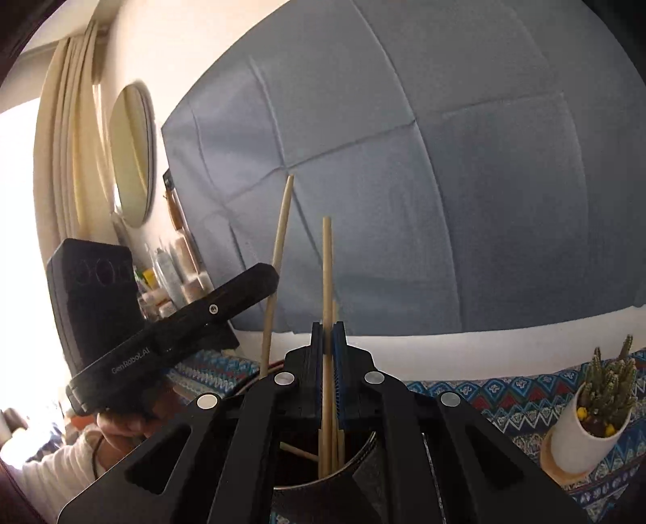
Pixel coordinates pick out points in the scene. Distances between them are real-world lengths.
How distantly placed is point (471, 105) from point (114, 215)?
4.489 feet

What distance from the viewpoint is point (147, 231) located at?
2.463 feet

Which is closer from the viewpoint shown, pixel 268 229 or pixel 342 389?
pixel 342 389

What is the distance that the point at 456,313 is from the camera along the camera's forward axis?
318 millimetres

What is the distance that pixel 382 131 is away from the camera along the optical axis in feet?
0.891

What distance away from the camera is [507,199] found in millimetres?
224

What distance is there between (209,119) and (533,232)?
0.583m

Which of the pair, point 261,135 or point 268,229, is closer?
point 261,135

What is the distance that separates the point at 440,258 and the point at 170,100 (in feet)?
2.318

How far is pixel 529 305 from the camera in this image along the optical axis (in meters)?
0.251

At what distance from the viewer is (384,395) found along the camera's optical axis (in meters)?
0.071

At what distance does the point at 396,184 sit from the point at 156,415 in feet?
1.107

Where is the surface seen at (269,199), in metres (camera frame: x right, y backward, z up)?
(-0.089, -0.406, 0.117)

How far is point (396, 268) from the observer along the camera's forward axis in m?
0.340

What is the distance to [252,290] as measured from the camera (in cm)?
13.1

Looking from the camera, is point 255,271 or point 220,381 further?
point 220,381

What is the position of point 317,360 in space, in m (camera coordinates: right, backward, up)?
(-0.002, -0.093, -0.036)
